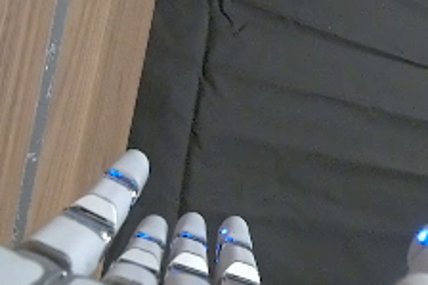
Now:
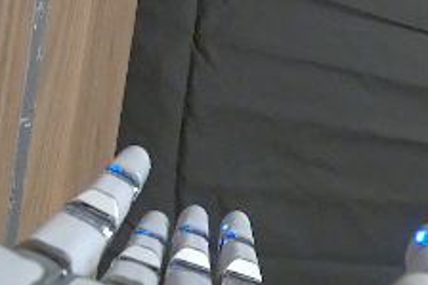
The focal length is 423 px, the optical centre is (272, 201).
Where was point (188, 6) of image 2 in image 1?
[198, 39]
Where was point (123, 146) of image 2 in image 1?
hidden
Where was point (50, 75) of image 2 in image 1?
[59, 111]
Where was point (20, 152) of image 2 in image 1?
[25, 185]
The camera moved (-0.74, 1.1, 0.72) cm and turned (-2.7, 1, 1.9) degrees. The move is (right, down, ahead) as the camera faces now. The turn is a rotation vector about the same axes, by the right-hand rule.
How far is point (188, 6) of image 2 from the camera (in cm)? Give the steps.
Match in image 1: (198, 39)
Lens distortion: small, but non-square pixels can throw off triangulation
Depth by eye ≈ 61.3 cm
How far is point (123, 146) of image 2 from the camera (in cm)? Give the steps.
Match in image 1: hidden, so can't triangulate
Depth by eye ≈ 59.8 cm
